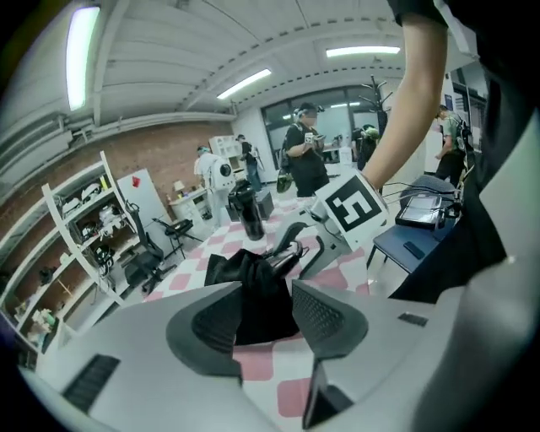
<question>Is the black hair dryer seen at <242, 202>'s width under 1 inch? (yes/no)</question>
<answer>no</answer>
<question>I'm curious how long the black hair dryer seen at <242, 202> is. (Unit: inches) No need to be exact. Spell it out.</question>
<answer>eight inches</answer>
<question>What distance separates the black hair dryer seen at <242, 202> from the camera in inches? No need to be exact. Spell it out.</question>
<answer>fifteen inches</answer>
